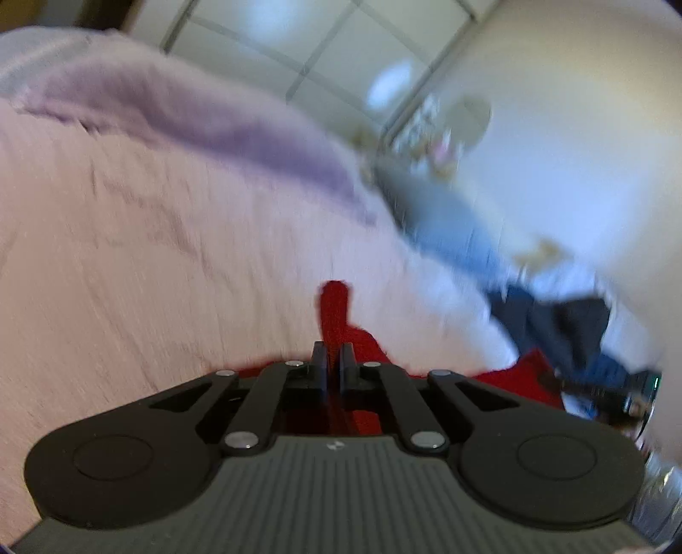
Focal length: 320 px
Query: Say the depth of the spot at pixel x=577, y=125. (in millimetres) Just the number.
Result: 1275
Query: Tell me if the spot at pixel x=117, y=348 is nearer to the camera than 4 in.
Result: no
